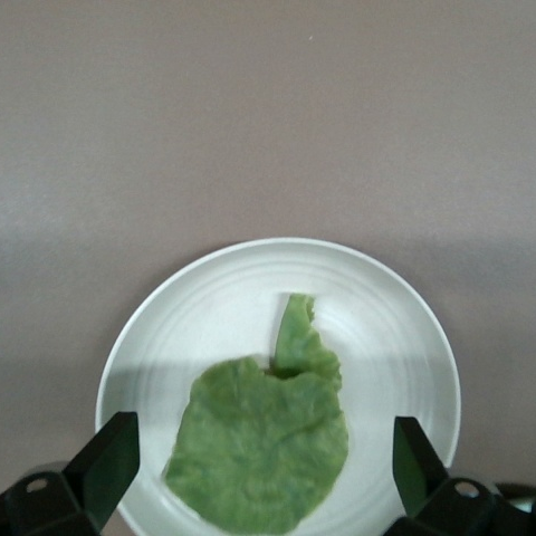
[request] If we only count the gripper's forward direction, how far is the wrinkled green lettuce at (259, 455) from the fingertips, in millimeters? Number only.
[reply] 75
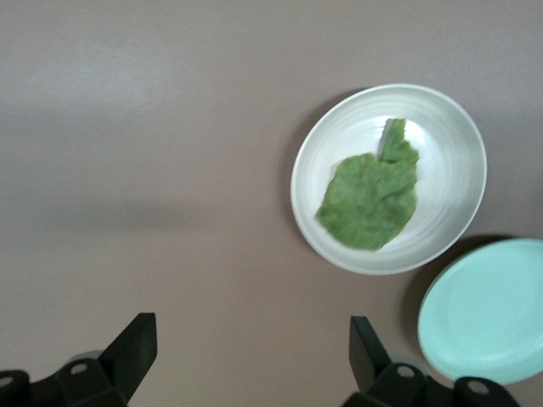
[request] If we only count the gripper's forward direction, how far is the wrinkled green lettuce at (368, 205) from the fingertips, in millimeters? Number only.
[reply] 188
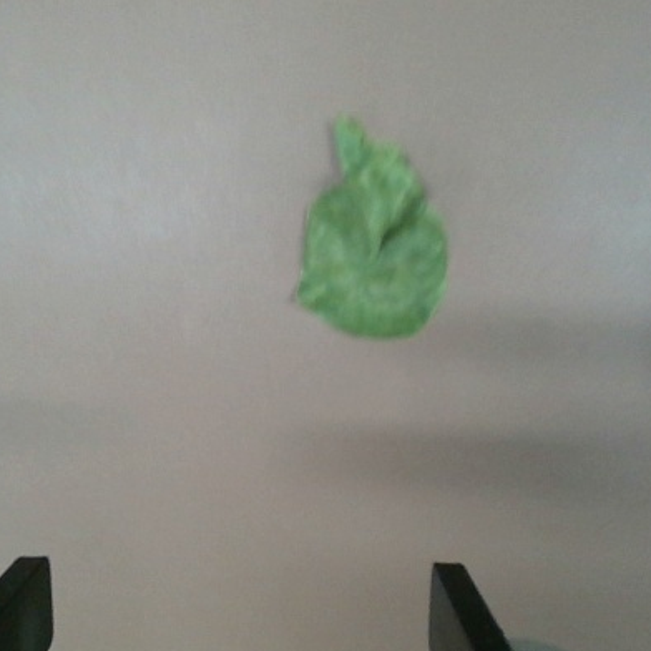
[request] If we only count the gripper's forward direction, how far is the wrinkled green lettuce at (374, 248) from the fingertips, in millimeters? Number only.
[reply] 247
